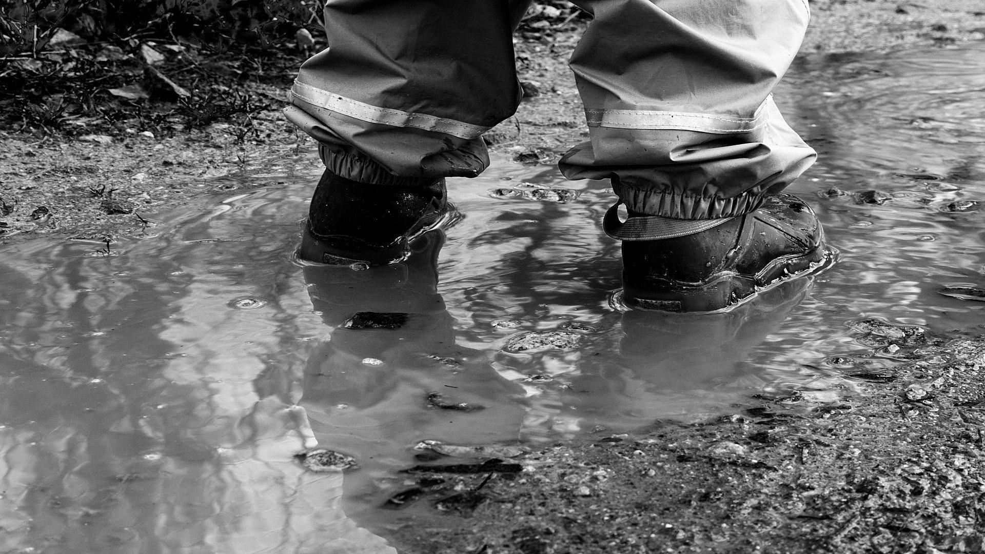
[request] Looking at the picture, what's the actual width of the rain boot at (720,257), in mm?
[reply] roughly 61 millimetres
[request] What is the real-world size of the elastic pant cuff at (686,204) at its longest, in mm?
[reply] roughly 102 millimetres
